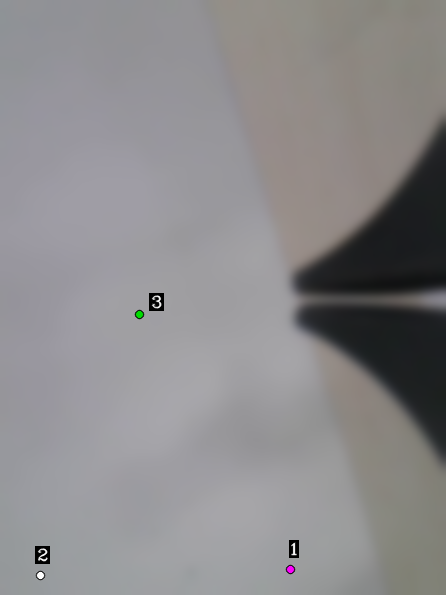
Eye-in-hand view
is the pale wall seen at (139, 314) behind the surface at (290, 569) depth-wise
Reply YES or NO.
NO

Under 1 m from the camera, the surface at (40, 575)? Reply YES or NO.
YES

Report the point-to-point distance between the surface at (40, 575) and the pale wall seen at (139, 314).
Roughly 0.390 m

